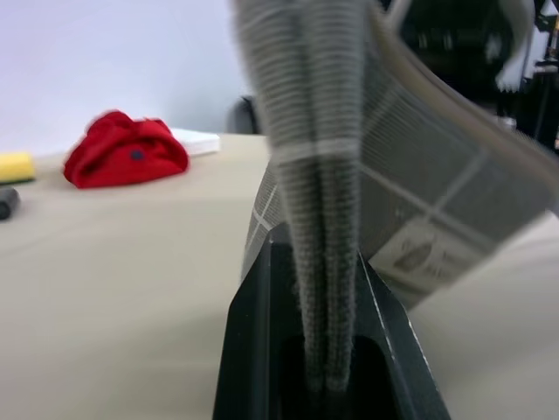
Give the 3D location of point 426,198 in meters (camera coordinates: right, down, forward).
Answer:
(0.042, -0.004, 0.098)

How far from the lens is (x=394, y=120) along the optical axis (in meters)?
0.084

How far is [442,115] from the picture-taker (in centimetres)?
8.4

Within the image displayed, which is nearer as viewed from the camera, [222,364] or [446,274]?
[222,364]

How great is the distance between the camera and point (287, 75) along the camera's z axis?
0.057 meters

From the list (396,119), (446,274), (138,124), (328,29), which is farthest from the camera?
(138,124)

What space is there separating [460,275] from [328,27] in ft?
0.326

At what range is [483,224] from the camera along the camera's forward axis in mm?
104

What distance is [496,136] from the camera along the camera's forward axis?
0.286 feet

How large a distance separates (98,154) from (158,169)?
0.079 meters

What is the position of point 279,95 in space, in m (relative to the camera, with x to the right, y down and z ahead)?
(0.000, -0.019, 0.058)

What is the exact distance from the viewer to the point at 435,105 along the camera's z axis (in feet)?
0.272

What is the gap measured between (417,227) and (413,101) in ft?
0.130

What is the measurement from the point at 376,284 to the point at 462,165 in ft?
0.150

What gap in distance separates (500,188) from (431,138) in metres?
0.028

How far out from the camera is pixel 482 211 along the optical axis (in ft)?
0.331

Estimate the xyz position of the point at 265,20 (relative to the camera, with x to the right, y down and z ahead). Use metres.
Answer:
(-0.002, -0.031, 0.055)

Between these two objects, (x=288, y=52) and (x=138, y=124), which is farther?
(x=138, y=124)

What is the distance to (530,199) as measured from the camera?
0.318 feet

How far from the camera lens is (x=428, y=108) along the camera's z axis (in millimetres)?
83

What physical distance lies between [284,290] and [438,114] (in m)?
0.058

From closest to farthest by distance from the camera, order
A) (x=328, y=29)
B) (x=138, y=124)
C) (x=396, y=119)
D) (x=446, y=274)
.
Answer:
(x=328, y=29)
(x=396, y=119)
(x=446, y=274)
(x=138, y=124)

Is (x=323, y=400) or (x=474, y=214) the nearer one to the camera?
(x=323, y=400)
